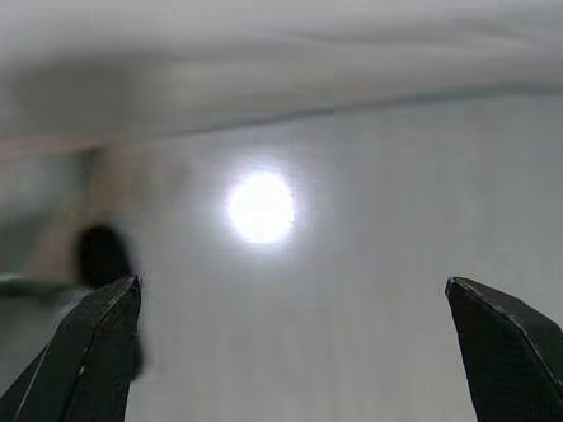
### I want to know how far point (294,229) is from the camera. I need it in mm. A rough figure will do. Answer in JSON.
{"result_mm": 609}

### Distance of point (339,333) relative to point (294,229)? I need it in mm. A rough figure will do. Answer in JSON.
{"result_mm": 139}

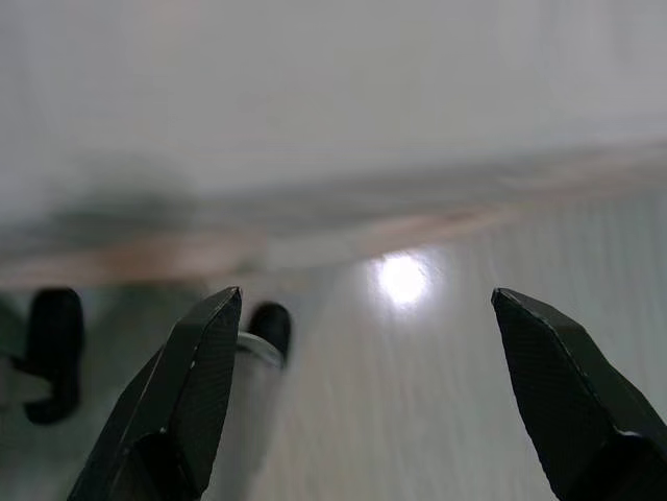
### I want to know how far point (171,377) is from the camera. I need it in mm. A rough figure will do. Answer in JSON.
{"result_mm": 74}

### Distance of point (171,377) relative to point (366,459)? I need it in mm. A rough figure will do. Answer in JSON.
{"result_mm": 694}

